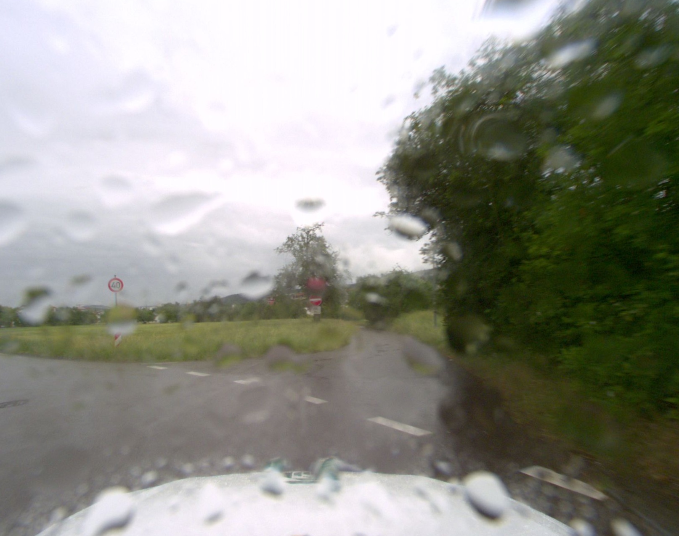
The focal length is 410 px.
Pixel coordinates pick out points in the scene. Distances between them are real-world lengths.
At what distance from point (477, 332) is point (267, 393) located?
7305mm

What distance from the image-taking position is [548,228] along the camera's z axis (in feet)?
17.0

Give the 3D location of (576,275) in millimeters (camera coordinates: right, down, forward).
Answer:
(3009, 130, 5649)

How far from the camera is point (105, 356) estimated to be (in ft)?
49.0

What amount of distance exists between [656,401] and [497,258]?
12.8ft

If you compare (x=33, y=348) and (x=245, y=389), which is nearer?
(x=245, y=389)

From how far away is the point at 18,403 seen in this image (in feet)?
23.9

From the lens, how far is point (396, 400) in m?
7.02

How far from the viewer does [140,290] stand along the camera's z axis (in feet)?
53.1

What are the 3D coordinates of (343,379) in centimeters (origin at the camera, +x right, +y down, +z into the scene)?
(7, 257, 933)

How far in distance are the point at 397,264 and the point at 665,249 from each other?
36658 mm

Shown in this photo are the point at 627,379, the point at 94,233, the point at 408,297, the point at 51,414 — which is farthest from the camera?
the point at 408,297

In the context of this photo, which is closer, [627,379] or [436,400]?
[627,379]

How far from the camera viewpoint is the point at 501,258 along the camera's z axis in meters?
7.75

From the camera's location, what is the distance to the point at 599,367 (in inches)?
190

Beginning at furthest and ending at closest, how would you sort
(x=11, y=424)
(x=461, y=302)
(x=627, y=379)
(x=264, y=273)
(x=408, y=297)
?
(x=408, y=297) → (x=264, y=273) → (x=461, y=302) → (x=11, y=424) → (x=627, y=379)

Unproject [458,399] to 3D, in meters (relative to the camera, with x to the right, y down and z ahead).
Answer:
(2.00, 2.24, 7.04)

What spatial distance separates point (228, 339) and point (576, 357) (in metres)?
13.8

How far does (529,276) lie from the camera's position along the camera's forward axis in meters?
7.27

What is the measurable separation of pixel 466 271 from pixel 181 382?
682 cm

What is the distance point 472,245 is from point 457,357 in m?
4.77

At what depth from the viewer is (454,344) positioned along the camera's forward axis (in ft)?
45.3

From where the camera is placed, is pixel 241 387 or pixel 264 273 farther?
pixel 264 273
